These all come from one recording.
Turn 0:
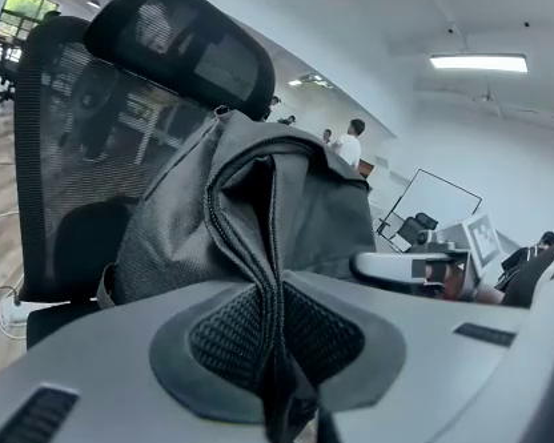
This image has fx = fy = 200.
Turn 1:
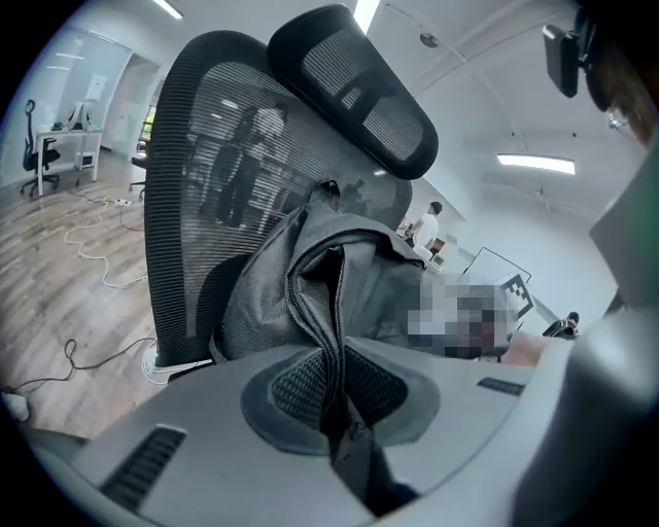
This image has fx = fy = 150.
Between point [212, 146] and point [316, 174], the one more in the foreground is point [212, 146].
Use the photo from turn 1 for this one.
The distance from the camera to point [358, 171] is 0.27 metres.
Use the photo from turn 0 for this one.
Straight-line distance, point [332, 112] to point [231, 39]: 4.25 metres.
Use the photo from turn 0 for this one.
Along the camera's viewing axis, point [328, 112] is 3.85 metres out.
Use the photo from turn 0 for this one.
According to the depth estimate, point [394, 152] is 3.55 metres from the camera.
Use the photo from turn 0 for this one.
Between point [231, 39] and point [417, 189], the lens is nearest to point [231, 39].
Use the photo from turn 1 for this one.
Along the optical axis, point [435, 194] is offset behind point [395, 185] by 2.57 metres.
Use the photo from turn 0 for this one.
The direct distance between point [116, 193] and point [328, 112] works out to 4.45 metres.
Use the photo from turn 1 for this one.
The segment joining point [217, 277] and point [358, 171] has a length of 0.30 metres.
